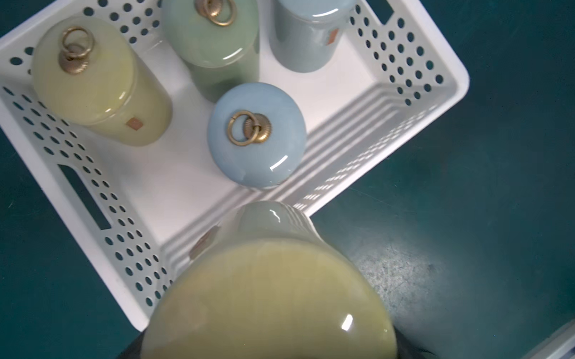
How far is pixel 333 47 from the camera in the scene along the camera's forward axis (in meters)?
0.261

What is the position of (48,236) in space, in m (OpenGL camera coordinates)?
(-0.268, -0.060, -0.252)

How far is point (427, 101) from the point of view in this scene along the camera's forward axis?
0.830 feet

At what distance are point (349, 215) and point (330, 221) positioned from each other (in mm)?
23

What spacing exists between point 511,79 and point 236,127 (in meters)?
0.342

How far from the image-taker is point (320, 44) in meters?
0.233

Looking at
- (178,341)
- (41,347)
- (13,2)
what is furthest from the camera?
(13,2)

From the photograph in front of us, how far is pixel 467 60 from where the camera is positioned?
1.009 feet

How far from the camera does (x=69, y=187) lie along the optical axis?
189 millimetres

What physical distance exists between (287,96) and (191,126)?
0.132m

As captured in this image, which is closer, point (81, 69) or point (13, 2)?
point (81, 69)

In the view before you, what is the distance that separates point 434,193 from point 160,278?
0.312m

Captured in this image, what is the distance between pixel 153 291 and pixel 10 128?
0.544 ft

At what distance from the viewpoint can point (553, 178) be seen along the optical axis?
0.307 meters

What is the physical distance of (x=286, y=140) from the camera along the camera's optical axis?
18.9 centimetres

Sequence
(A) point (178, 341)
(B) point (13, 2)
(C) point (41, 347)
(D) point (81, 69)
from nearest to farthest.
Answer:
1. (A) point (178, 341)
2. (D) point (81, 69)
3. (C) point (41, 347)
4. (B) point (13, 2)

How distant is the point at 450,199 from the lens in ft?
0.967

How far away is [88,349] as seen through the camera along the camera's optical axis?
0.247 metres

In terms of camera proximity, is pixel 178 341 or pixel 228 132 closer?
pixel 178 341

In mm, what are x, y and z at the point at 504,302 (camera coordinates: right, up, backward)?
(255, -136, -292)

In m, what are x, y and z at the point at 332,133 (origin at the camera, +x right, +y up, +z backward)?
(0.051, 0.048, -0.285)

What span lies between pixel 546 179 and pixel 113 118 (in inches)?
18.39

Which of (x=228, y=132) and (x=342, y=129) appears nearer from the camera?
(x=228, y=132)
